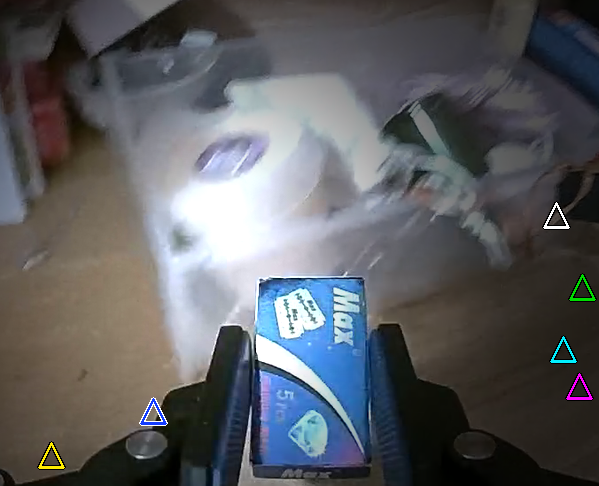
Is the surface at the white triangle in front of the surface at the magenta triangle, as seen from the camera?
Yes
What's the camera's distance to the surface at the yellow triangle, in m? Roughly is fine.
0.19 m
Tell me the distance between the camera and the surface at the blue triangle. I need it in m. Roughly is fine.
0.21 m
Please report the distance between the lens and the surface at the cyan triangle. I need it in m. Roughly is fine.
0.25 m
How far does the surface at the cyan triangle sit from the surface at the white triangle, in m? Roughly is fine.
0.09 m
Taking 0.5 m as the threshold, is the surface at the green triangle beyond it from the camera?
No
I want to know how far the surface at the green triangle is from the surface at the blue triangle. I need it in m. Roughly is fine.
0.24 m
